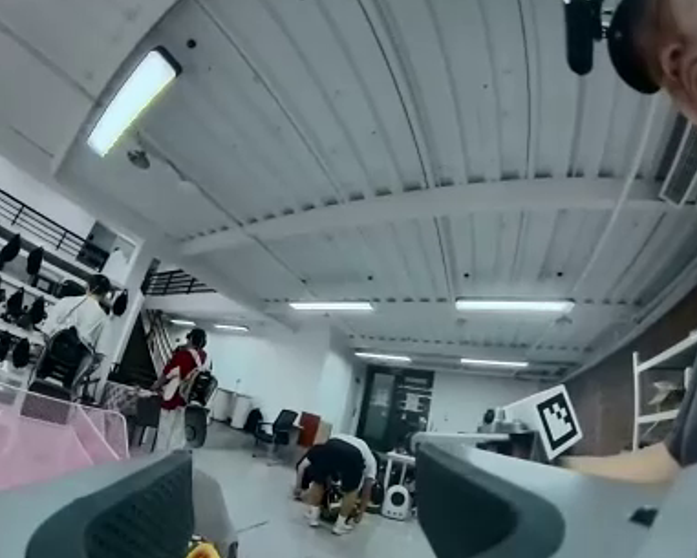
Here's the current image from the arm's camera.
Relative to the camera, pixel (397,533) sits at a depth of 2.32 metres.
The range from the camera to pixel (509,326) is 4.22 metres.
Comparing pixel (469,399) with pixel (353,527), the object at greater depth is pixel (469,399).
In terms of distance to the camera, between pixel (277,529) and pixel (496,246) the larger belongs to pixel (496,246).
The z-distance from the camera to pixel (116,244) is 7.12 metres.
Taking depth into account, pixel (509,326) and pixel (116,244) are 10.59 metres apart.
